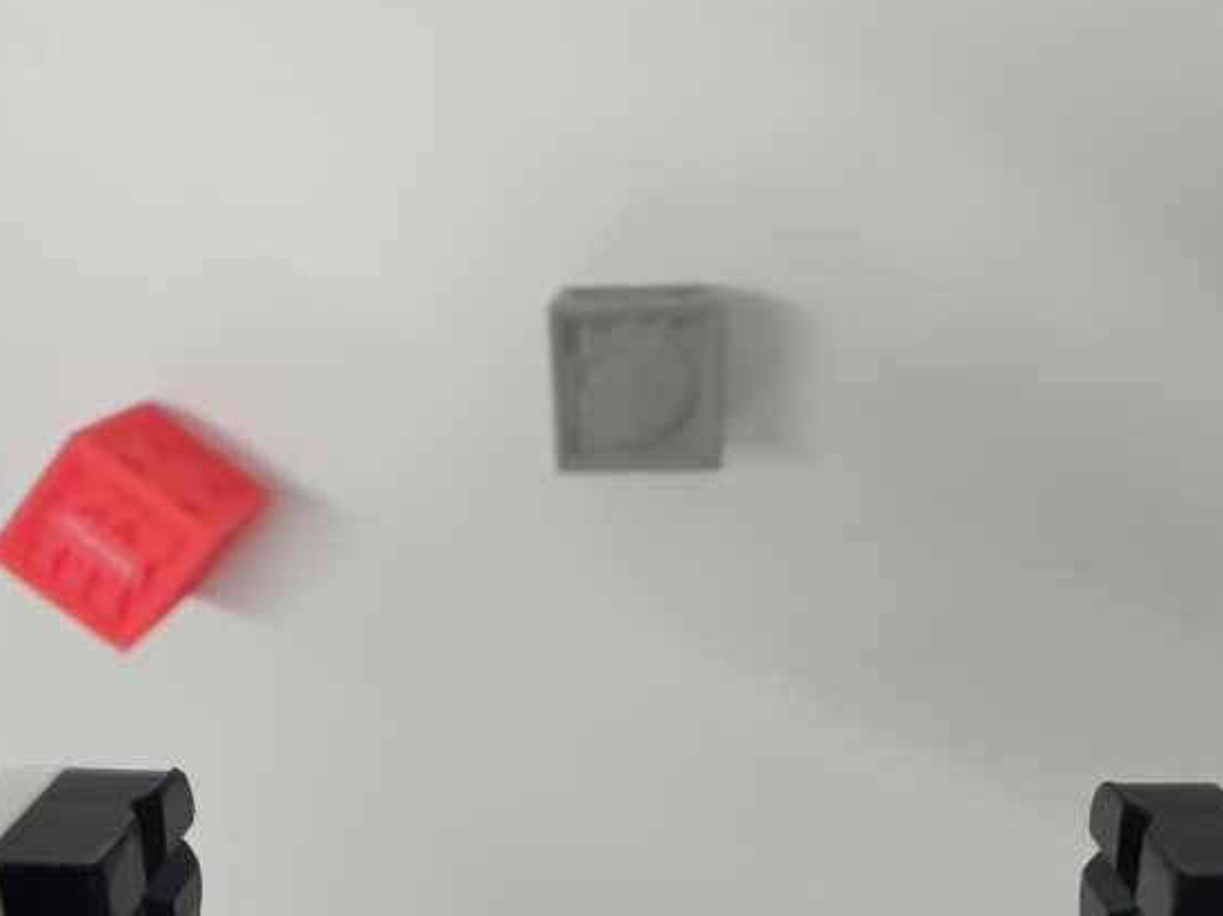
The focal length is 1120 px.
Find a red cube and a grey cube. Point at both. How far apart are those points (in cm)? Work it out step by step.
Red cube: at (136, 508), depth ≈ 36.7 cm
Grey cube: at (639, 390), depth ≈ 35.3 cm
Gap across the image ≈ 16.7 cm
Depth gap = 36.7 - 35.3 = 1.4 cm
Distance = √(gap across the image² + depth gap²) = √(16.7² + 1.4²) = 16.8 cm
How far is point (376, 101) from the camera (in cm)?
37.9
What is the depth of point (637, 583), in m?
0.426
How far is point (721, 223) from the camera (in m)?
0.389
